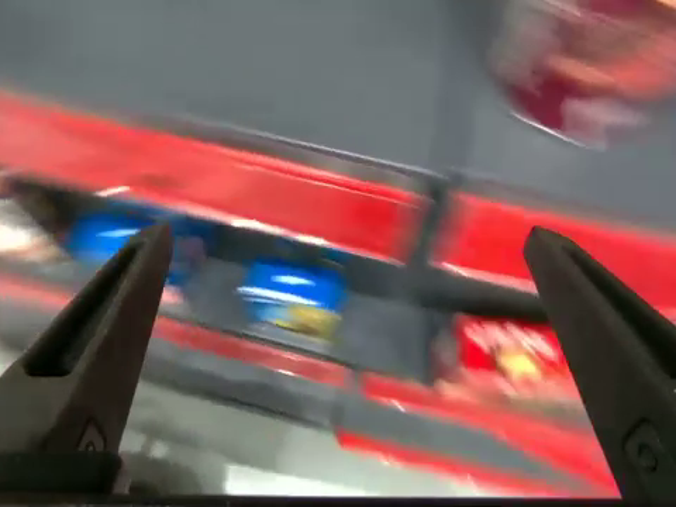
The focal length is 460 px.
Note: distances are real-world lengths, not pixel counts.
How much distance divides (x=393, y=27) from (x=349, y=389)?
46.5 centimetres

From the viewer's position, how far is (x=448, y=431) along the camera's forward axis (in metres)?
0.634

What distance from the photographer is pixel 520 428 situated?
1.815ft

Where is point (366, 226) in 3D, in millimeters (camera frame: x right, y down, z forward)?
(14, -13, 220)

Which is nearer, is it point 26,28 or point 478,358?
point 26,28

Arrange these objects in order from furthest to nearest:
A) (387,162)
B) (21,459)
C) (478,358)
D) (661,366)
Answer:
(478,358) → (387,162) → (661,366) → (21,459)

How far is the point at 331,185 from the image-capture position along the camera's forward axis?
211 mm

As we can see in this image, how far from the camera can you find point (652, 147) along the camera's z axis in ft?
0.697

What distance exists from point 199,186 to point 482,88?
0.483 ft

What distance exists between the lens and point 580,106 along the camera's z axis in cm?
19.4

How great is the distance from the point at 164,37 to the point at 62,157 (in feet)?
0.271

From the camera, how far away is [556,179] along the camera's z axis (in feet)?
0.668

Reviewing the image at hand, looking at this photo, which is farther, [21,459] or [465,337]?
[465,337]

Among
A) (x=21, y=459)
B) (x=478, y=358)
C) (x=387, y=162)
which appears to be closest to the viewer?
(x=21, y=459)

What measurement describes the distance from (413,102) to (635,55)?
0.287ft

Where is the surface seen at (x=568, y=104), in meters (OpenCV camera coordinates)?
(0.097, -0.063, 0.197)

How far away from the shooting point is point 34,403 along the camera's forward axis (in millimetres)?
67

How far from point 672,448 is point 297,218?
177 millimetres

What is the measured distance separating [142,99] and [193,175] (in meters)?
0.042

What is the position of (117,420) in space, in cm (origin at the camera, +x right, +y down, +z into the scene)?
(-4.3, 3.2, 8.7)

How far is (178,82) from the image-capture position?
217 millimetres

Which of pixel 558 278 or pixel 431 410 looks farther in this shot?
pixel 431 410

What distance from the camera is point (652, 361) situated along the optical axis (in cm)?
8.2
